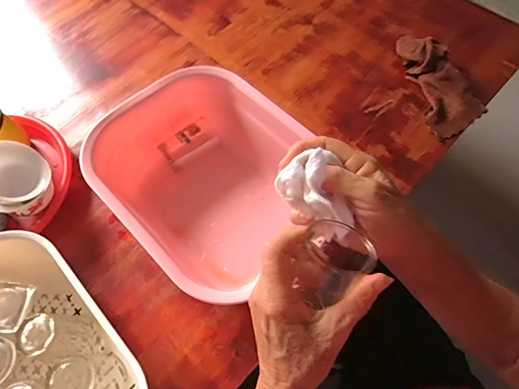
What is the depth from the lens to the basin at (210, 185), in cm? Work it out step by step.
Edges: (83, 140), (258, 274)
Physical span across the view ≈ 29.0 cm
Span in the image = √((258 − 83)² + (274 − 140)²) = 220 px
Focal length ≈ 370 px
Distance from the camera = focal length × physical span / span in the image = 370 × 29.0 / 220 = 48.8 cm
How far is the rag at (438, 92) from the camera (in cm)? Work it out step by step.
Edges: (403, 36), (464, 130)
Physical span across the view ≈ 18.9 cm
Span in the image = √((464 − 403)² + (130 − 36)²) = 112 px
Distance from the camera = focal length × physical span / span in the image = 370 × 18.9 / 112 = 62.4 cm
